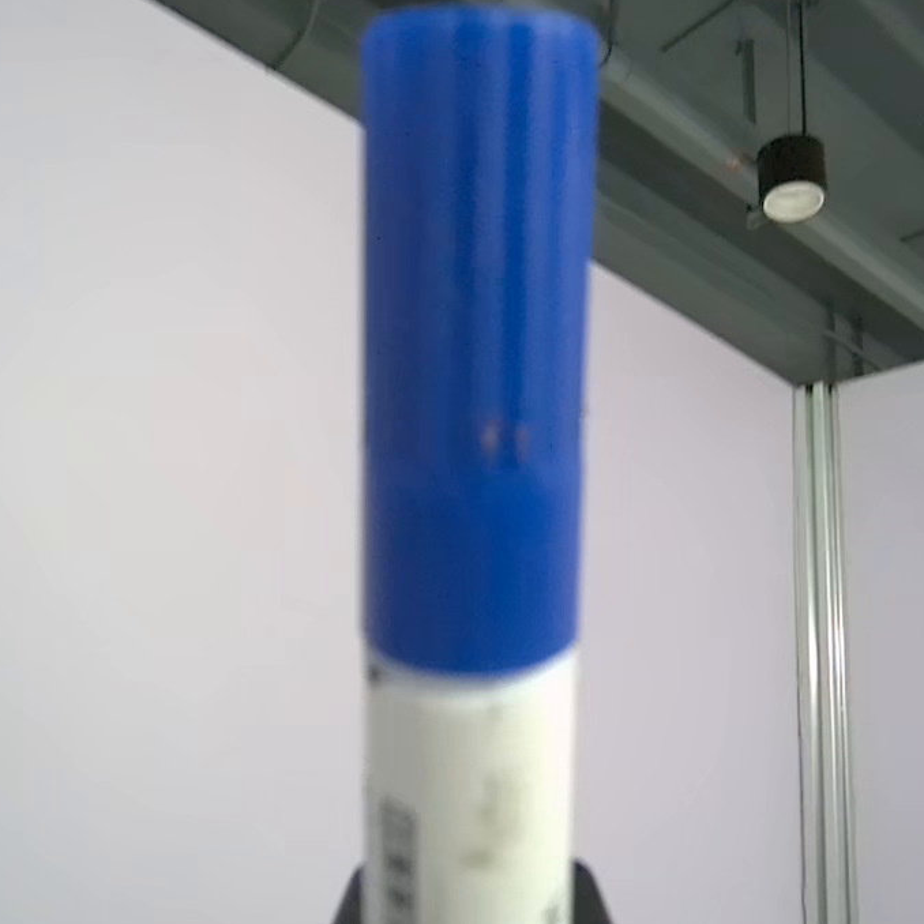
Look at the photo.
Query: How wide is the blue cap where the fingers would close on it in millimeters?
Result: 12 mm.
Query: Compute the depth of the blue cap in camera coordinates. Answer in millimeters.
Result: 48 mm.
